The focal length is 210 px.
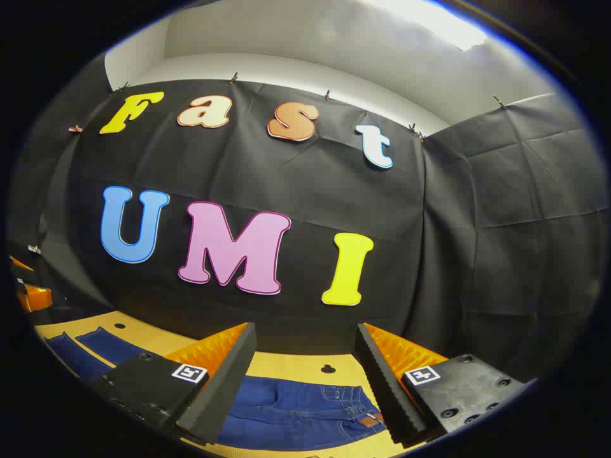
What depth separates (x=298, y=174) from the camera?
2.295 feet

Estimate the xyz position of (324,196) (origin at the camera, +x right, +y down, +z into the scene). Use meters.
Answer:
(0.066, -0.129, 0.711)

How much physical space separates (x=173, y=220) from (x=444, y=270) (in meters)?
1.058

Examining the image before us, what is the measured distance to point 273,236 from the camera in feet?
2.150

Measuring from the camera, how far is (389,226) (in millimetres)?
773

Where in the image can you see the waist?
[355, 407]

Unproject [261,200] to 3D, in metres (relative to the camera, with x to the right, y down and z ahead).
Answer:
(-0.144, -0.109, 0.656)

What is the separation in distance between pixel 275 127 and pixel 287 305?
751 millimetres

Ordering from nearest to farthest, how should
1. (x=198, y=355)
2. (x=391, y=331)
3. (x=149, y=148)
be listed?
1. (x=198, y=355)
2. (x=149, y=148)
3. (x=391, y=331)

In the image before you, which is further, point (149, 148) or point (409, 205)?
point (409, 205)

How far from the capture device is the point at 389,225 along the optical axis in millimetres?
773

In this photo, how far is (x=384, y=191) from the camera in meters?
0.790

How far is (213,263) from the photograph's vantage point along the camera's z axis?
1.970ft

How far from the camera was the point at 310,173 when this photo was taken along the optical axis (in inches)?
27.93

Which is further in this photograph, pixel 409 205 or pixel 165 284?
pixel 409 205

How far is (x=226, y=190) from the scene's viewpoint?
631mm

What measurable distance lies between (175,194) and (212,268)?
0.316 metres

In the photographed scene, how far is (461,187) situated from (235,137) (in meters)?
0.938
